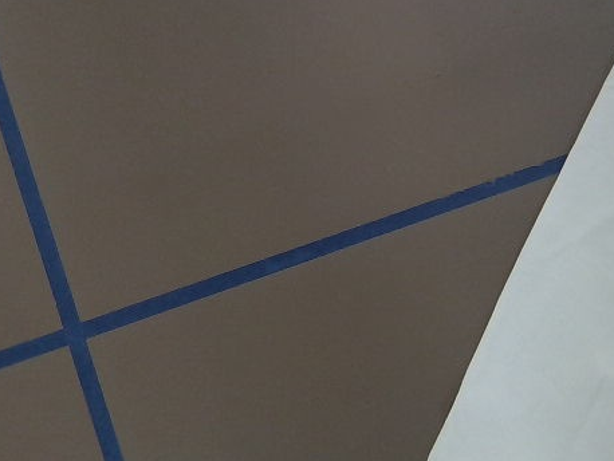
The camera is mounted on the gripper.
Query: If I'm looking through this camera, how far away is the spot at column 582, row 287 in m? Return JSON.
Result: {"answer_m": 0.374}
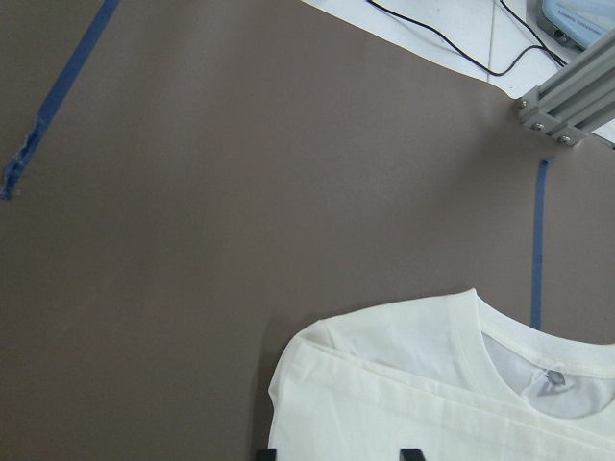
Query: If I'm looking through this camera, how far away is the spot at column 180, row 414 in m? Return JSON.
Result: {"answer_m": 0.269}
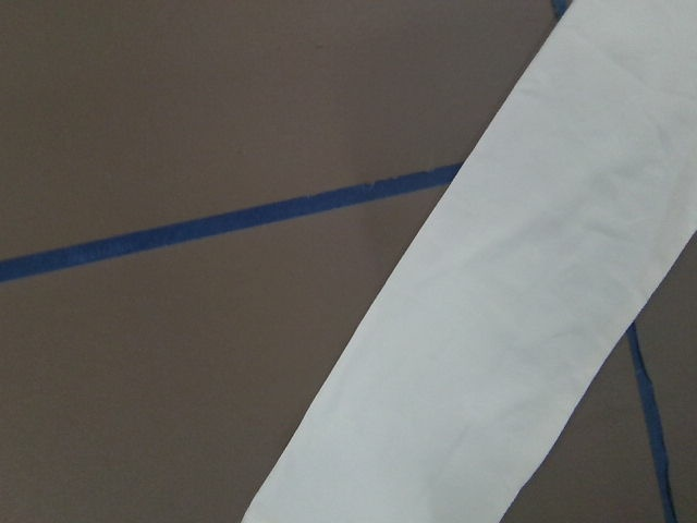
Query: If I'm looking through this camera, how far away is the spot at column 134, row 238 in m? Return JSON.
Result: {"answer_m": 0.238}
